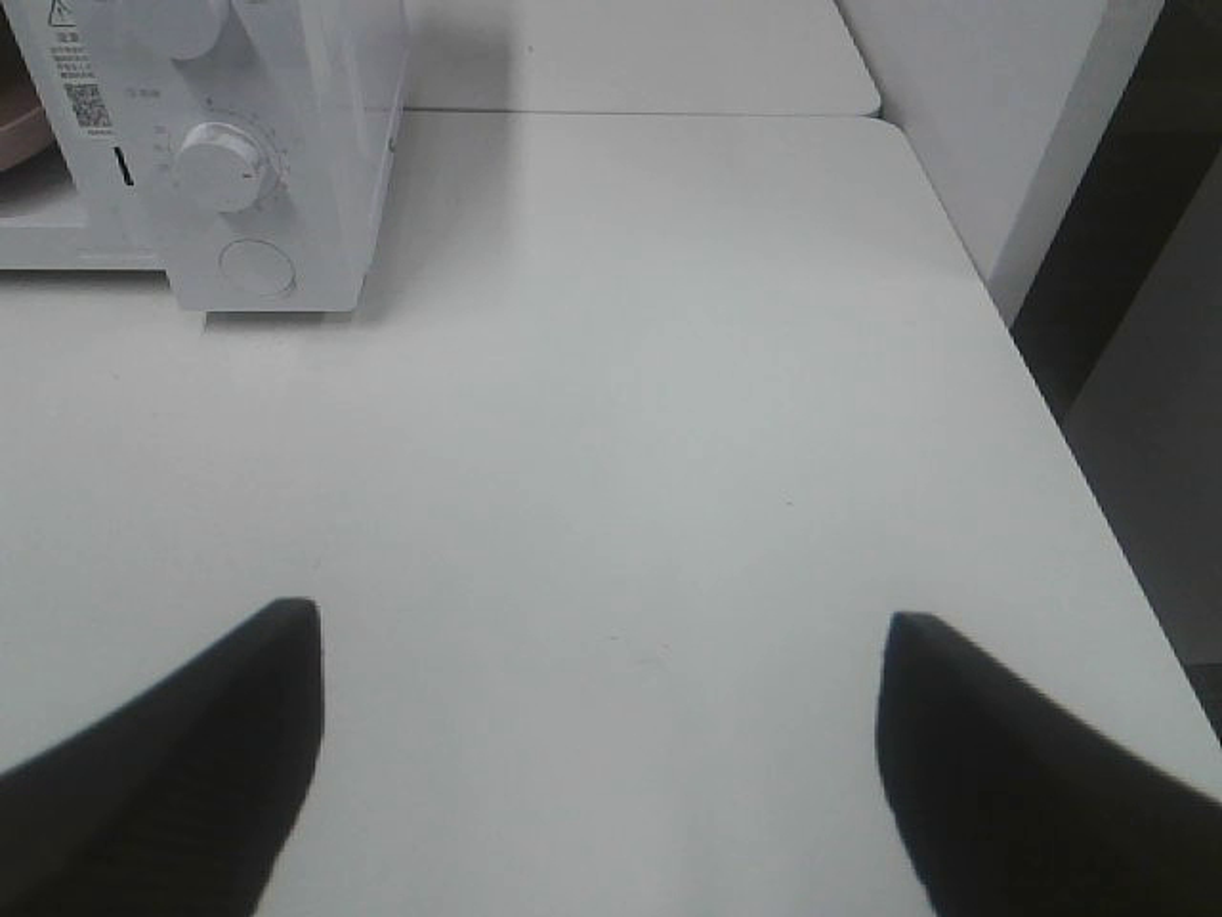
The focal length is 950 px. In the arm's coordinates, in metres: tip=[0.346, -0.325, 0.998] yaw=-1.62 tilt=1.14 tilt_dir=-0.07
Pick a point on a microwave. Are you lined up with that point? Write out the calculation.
Microwave: pixel (287, 193)
Spot straight below the gripper: below the picture
Gap right in the picture: about -0.137 m
Gap up in the picture: about 0.331 m
Picture right, in the arm's axes = (cos(yaw), sin(yaw)) = (cos(-1.62), sin(-1.62)) = (-0.049, -0.999)
Picture up, in the arm's axes = (-sin(yaw), cos(yaw)) = (0.999, -0.049)
Move = gap right * picture right + gap up * picture up = -0.137 * (-0.049, -0.999) + 0.331 * (0.999, -0.049) = (0.337, 0.121) m
Target = tip + move = (0.346, -0.325) + (0.337, 0.121) = (0.683, -0.204) m
Distance to move = sqrt(0.337^2 + 0.121^2) = 0.358 m
Lined up (within 0.02 m)? 0.358 >= 0.02, so no
